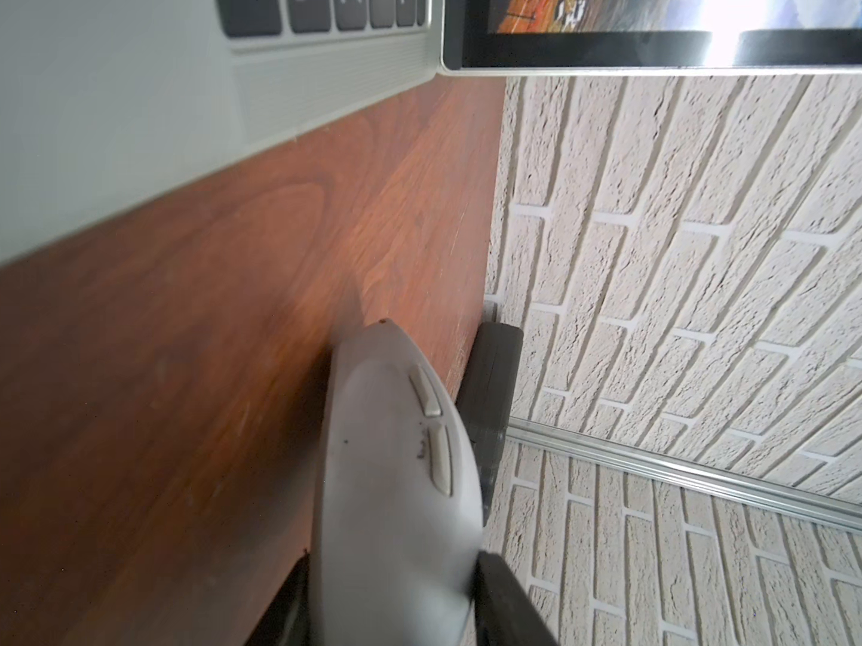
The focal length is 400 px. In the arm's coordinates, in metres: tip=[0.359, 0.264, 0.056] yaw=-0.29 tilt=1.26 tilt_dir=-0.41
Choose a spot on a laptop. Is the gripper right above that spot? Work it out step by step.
Laptop: pixel (33, 113)
Going straight down, the gripper lands at: (234, 520)
Offset right in the image ≈ -0.014 m
Offset up in the image ≈ 0.091 m
Image right, in the arm's axes = (cos(yaw), sin(yaw)) = (cos(-0.29), sin(-0.29)) = (0.958, -0.286)
Image up, in the arm's axes = (-sin(yaw), cos(yaw)) = (0.286, 0.958)
Move = offset right × image right + offset up × image up = -0.014 × (0.958, -0.286) + 0.091 × (0.286, 0.958) = (0.013, 0.091) m
New position = tip + move = (0.359, 0.264) + (0.013, 0.091) = (0.372, 0.355) m
Distance to move = √(0.013² + 0.091²) = 0.092 m
Lined up (within 0.02 m)? 0.092 ≥ 0.02, so no
